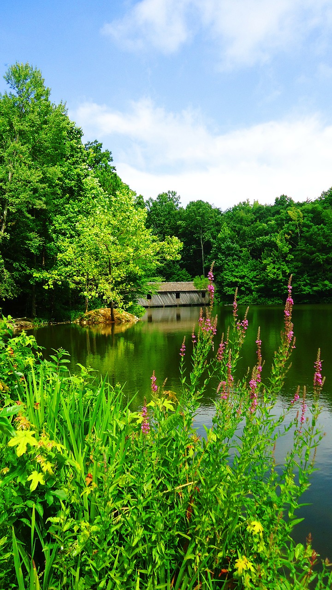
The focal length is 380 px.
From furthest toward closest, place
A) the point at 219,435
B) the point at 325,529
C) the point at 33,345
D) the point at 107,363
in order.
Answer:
the point at 107,363 → the point at 33,345 → the point at 325,529 → the point at 219,435

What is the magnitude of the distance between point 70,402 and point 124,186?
37797 mm

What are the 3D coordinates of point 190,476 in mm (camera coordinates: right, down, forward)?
(162, 1195, 2500)

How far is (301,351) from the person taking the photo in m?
11.8

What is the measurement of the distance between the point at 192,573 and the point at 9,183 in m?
21.0

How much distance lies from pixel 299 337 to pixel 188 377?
6909 millimetres

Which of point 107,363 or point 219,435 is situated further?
point 107,363

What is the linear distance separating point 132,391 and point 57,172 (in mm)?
18405

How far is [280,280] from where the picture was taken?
4681cm

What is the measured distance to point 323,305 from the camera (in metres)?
36.7

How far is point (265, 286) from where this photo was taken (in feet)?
160

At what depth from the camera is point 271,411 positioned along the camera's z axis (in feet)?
21.9

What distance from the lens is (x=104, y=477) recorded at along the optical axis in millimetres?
1753

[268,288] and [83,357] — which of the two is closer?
[83,357]

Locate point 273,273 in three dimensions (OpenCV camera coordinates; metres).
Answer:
(13.27, -2.64, 46.81)

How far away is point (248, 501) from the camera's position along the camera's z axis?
2.38m

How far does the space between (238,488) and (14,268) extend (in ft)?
74.8

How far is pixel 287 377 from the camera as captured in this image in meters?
8.77

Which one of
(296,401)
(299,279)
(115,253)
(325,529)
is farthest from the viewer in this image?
(299,279)

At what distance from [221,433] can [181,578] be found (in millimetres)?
790

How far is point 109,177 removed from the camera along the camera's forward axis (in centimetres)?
3806

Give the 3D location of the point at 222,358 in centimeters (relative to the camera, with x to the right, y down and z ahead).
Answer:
(44, 50, 297)

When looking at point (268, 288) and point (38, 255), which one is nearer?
point (38, 255)
